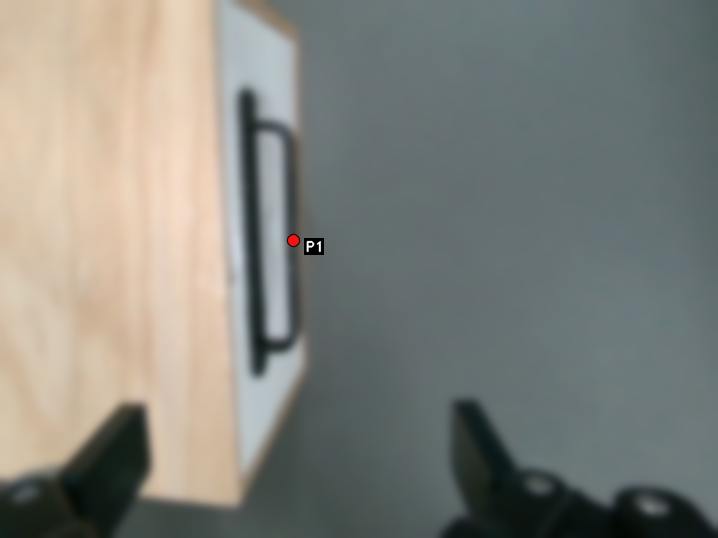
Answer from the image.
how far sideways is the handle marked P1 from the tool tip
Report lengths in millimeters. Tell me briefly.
19mm to the left or so.
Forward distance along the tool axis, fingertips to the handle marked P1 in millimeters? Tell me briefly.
Close to 209mm.
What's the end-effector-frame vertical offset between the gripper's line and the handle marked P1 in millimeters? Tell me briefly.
Nudge it 43mm up.
